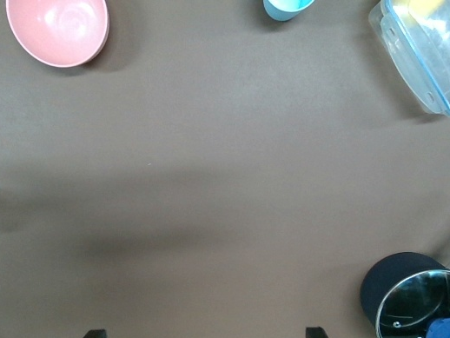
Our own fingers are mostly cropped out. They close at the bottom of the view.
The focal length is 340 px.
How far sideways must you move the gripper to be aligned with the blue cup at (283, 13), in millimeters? Should be 86 millimeters right.
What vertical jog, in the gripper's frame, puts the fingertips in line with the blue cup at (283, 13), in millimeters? Go 290 millimeters up.
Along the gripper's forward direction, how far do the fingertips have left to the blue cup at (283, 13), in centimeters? I'd say 32.2 centimeters.
